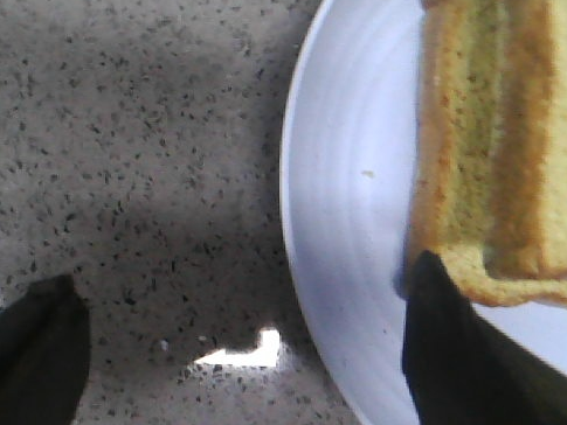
Is the spot at x=157, y=199 further back in the scene than the spot at x=485, y=387?
Yes.

I want to know how far the spot at x=84, y=8 is from the camera. Round it.
0.19 m.

Compute the depth of the spot at x=469, y=76 in camera coordinates. Round it.
0.20 m.

How far apart are the spot at x=463, y=396 and the spot at x=84, y=8 in real space, point to point? Round it.
0.16 m.

How far away from the viewer does the spot at x=302, y=76 sit? Round it.
0.17 m.

Between the spot at x=142, y=5 and the spot at x=463, y=396, what's closest to the camera?
The spot at x=463, y=396.

Kindly provide the distance between the spot at x=469, y=76 and the spot at x=157, y=199. Round it.
0.11 m.

